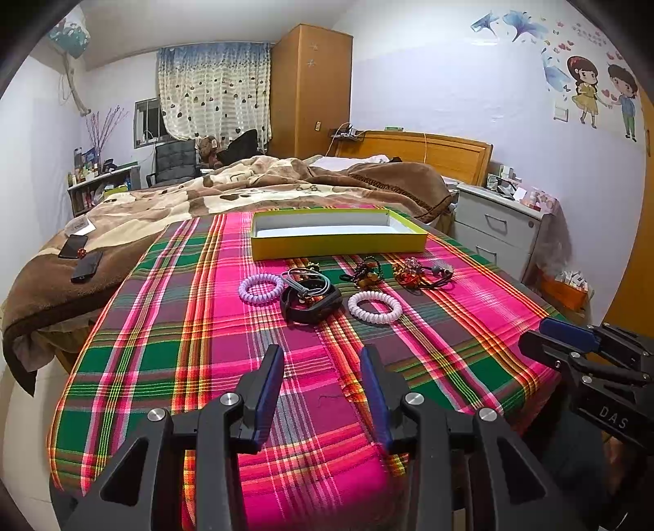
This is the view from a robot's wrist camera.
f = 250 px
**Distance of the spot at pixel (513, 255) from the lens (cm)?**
78 cm.

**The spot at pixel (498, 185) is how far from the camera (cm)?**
95 cm.

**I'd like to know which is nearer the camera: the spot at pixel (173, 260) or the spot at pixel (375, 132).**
The spot at pixel (173, 260).

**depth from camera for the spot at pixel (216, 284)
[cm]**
28 cm.

